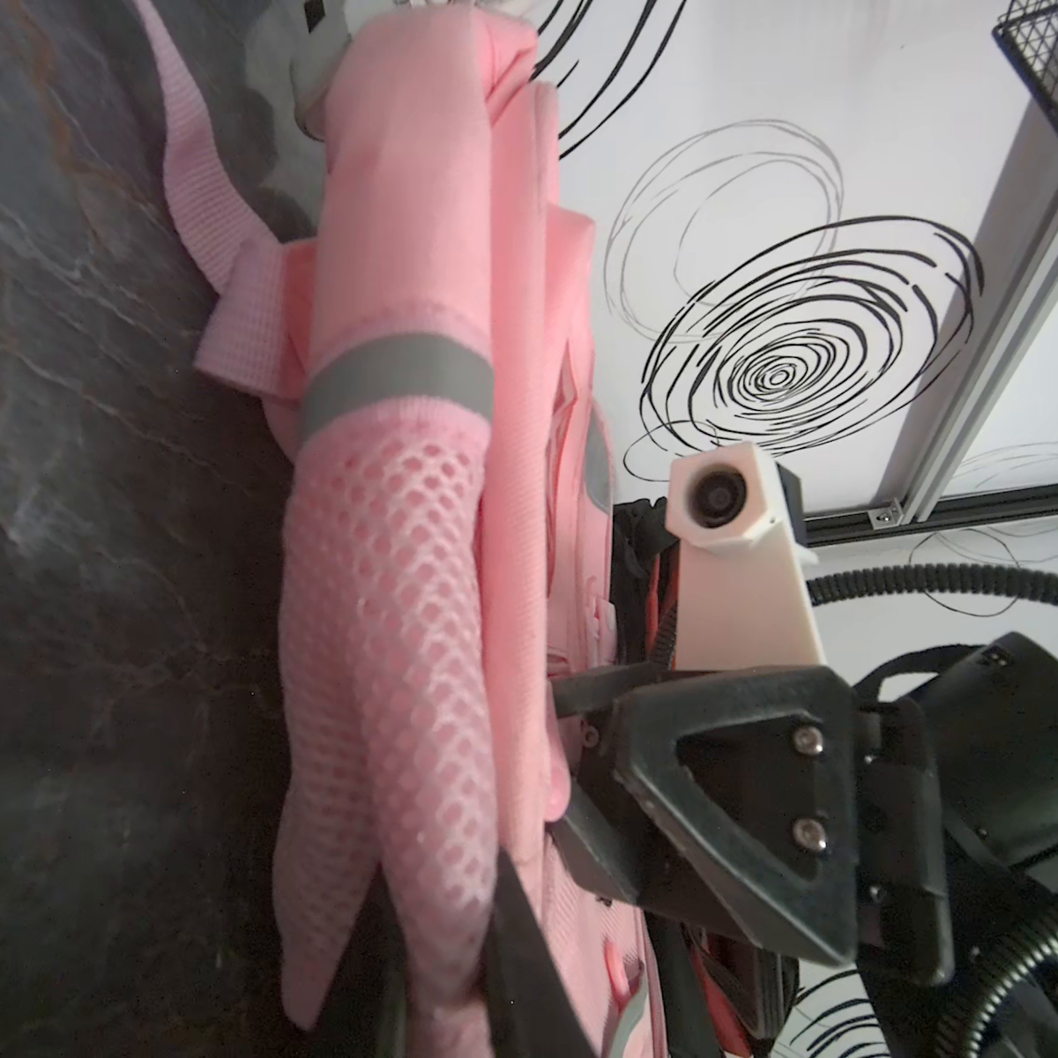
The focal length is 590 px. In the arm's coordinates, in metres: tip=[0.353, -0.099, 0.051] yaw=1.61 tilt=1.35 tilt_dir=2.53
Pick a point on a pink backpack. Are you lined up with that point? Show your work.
Pink backpack: pixel (407, 339)
Where the gripper would land if it went straight down: (213, 862)
Offset right in the picture: about -0.043 m (measured parallel to the ground, though from here the point appears right of the landing spot)
Offset up in the picture: about 0.063 m
Picture right, in the arm's axes = (cos(yaw), sin(yaw)) = (cos(1.61), sin(1.61)) = (-0.039, 0.999)
Picture up, in the arm's axes = (-sin(yaw), cos(yaw)) = (-0.999, -0.039)
Move = offset right * picture right + offset up * picture up = -0.043 * (-0.039, 0.999) + 0.063 * (-0.999, -0.039) = (-0.061, -0.045) m
Target = tip + move = (0.353, -0.099) + (-0.061, -0.045) = (0.292, -0.144) m
Distance to move = sqrt((-0.061)^2 + (-0.045)^2) = 0.076 m
Lined up (within 0.02 m)? 0.076 >= 0.02, so no
